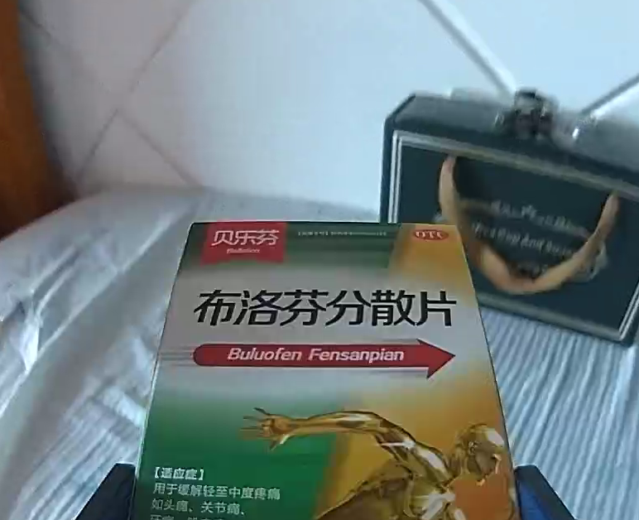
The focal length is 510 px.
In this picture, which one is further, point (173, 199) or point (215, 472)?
point (173, 199)

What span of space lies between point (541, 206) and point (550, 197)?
12 mm

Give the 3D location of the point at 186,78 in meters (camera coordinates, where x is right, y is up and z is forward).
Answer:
(-0.168, 0.236, 0.613)

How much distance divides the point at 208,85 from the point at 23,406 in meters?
0.431

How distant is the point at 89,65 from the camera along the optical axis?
2.099 ft

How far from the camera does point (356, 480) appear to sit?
9.4cm

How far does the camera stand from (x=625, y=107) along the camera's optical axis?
0.459 metres

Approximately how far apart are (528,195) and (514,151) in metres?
0.038

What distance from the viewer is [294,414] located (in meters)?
0.106

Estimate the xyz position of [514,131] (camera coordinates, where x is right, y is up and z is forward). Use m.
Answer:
(0.161, 0.112, 0.398)

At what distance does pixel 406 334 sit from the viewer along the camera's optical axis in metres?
0.121

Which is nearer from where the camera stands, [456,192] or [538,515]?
[538,515]

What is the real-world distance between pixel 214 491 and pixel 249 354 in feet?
0.112

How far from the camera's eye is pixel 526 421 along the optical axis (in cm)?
37.6

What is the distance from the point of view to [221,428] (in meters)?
0.103

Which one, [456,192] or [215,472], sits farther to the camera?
[456,192]

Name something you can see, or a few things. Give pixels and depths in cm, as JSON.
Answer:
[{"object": "dark gift bag", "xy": [535, 229], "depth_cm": 40.6}]

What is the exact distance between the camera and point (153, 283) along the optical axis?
1.751 feet
